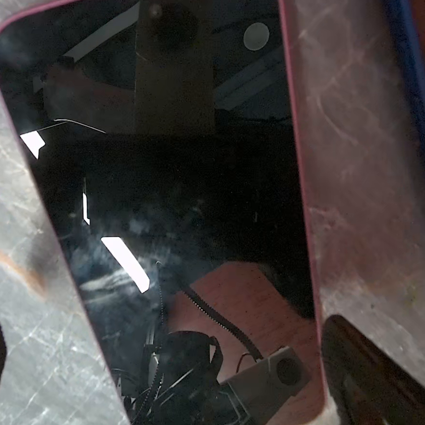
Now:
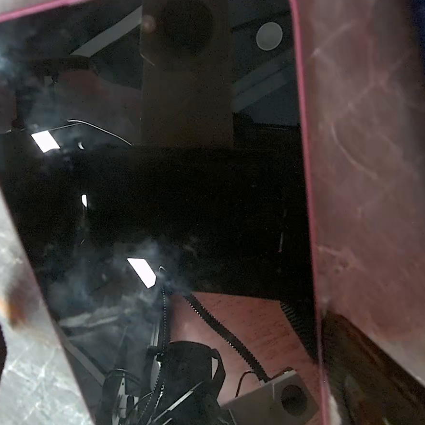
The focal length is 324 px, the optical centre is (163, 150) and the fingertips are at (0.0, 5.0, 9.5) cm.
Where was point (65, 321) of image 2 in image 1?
[86, 285]
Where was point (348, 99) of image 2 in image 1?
[331, 74]
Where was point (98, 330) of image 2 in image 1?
[116, 291]
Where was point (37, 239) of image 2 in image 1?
[59, 209]
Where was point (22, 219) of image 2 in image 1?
[45, 191]
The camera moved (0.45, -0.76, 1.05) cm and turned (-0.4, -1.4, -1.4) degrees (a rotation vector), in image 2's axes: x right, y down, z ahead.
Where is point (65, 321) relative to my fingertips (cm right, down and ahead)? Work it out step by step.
Same point in image 1: (86, 285)
Lens distortion: small
Corrected for the turn = (86, 285) rotated by (0.4, 1.4, 1.4) degrees = (91, 280)
Disparity in y = 280 − 321 = -41 px
Pixels from centre = 280 − 150 = 130 px
Depth = (focal length × move down − pixels from centre × move ahead) ÷ disparity = (324 × (-0.76) − 130 × 1.05) ÷ (-41) = (-246.24 − 136.5) ÷ (-41) = -382.74 ÷ (-41) = 9.3 cm
Right of the camera ≈ -2.8 cm
Down from the camera ≈ 4.6 cm
Offset = (right, down, depth) − fingertips = (-2.8, 4.6, 9.3) − (0.0, 5.0, 9.5) = (-2.8, -0.4, -0.2) cm
Between the fingers? maybe
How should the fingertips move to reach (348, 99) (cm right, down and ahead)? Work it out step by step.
Same point in image 1: (331, 74)
Lens distortion: small, but non-square pixels can throw off triangulation
Depth by eye ≈ 7.6 cm
Right of the camera = (x − centre x) × depth ÷ focal length = (348 − 163) × 7.6 ÷ 324 = 4.3 cm
Down from the camera = (y − centre y) × depth ÷ focal length = (99 − 150) × 7.6 ÷ 324 = -1.2 cm
Offset = (right, down, depth) − fingertips = (4.3, -1.2, 7.6) − (0.0, 5.0, 9.5) = (4.3, -6.2, -1.9) cm
Between the fingers? no
